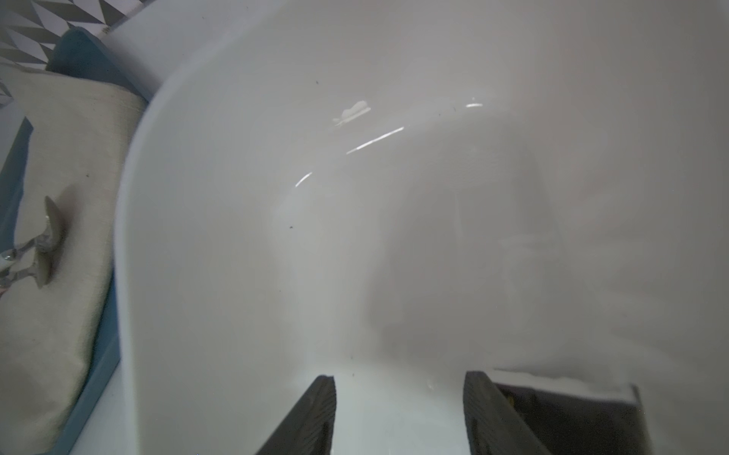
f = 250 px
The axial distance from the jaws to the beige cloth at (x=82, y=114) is 13 cm.
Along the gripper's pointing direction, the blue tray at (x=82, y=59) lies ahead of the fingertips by 18 cm.
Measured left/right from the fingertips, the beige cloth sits 21 cm to the left.
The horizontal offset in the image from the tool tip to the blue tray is 24 cm to the left.
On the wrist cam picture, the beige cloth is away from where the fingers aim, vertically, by 8 cm up.
